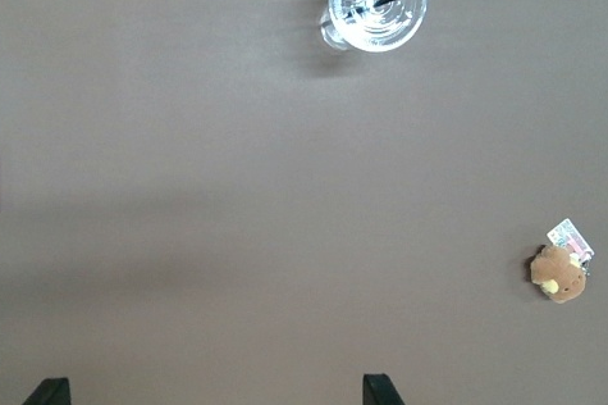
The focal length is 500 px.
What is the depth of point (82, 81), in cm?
62.1
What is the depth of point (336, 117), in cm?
64.4
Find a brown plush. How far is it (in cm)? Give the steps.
Location: (558, 272)
Endpoints: (538, 256), (580, 293)
Size in the image = √((580 - 538)² + (293 - 256)²) = 56 px
Physical size ≈ 7.3 cm
Distance = focal length · physical size / size in the image = 500 · 7.3 / 56 = 65.2 cm
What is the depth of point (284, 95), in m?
0.64
